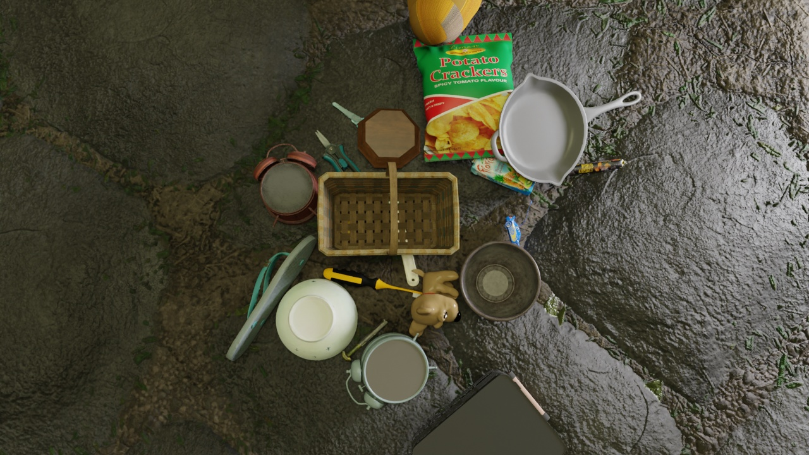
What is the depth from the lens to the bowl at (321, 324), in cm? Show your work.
Opposite edges: (275, 320), (357, 320)
Physical size across the view ≈ 15.1 cm
Size in the image = 357 − 275 = 82 px
Focal length ≈ 580 px
Depth = focal length × physical size ÷ size in the image = 580 × 15.1 ÷ 82 = 106.8 cm
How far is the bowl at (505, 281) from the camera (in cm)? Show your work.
Opposite edges: (459, 281), (540, 281)
Physical size across the view ≈ 15.0 cm
Size in the image = 540 − 459 = 81 px
Depth = focal length × physical size ÷ size in the image = 580 × 15.0 ÷ 81 = 107.4 cm
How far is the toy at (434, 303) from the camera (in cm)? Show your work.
Opposite edges: (418, 269), (418, 336)
Physical size across the view ≈ 12.3 cm
Size in the image = 336 − 269 = 67 px
Depth = focal length × physical size ÷ size in the image = 580 × 12.3 ÷ 67 = 106.5 cm
